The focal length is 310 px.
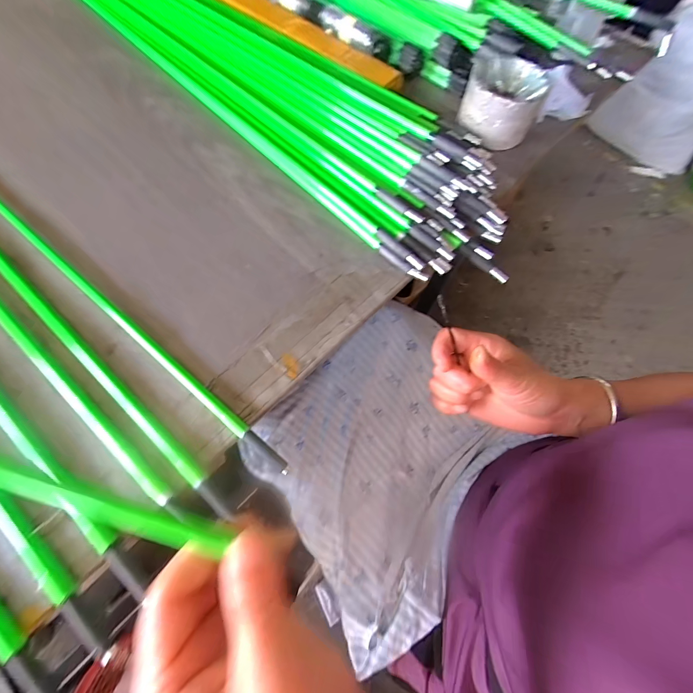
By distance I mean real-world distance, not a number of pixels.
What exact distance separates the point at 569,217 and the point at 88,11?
5.359 ft

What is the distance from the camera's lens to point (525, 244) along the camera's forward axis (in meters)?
1.302

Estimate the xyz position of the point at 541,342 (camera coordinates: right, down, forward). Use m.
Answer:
(0.708, -0.015, 1.126)

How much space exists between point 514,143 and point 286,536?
1.433 ft

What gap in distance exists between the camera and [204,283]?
27.2 cm

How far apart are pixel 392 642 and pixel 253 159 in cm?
50.9

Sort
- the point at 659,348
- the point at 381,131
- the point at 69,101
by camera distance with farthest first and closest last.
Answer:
1. the point at 659,348
2. the point at 69,101
3. the point at 381,131

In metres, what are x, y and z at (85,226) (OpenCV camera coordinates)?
(-0.244, -0.112, 0.289)

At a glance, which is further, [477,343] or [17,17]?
[17,17]

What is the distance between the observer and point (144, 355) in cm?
24.3

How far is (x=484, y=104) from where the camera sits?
0.317 metres

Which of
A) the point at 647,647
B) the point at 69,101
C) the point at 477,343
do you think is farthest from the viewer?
the point at 69,101

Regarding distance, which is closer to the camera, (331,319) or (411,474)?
(331,319)

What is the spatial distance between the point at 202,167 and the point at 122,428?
0.267m

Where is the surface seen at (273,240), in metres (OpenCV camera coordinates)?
(-0.070, -0.101, 0.296)

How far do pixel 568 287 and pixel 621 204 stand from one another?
54.6 cm

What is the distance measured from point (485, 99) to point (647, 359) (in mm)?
1216

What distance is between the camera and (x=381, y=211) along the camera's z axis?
29.5 centimetres

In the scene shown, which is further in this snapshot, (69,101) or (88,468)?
(69,101)

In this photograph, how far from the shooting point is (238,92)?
1.120 ft

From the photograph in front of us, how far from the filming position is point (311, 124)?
328 mm

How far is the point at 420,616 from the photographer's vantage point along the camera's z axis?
1.021 feet

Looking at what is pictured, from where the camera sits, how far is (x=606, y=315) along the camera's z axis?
116.1 cm
